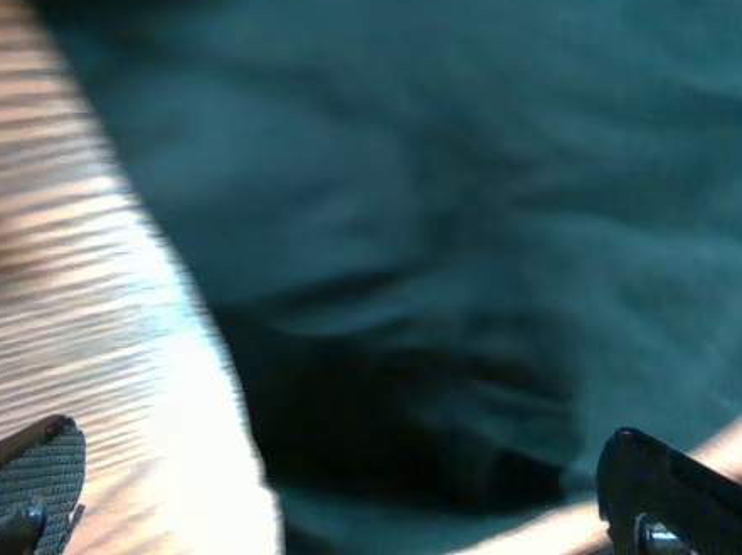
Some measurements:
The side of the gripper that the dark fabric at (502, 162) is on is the right.
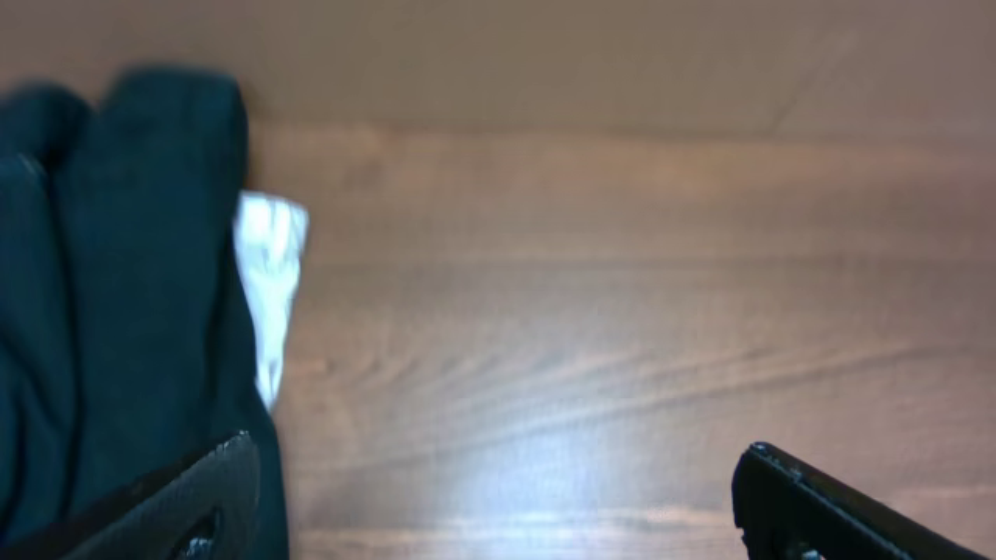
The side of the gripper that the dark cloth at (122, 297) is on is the left.
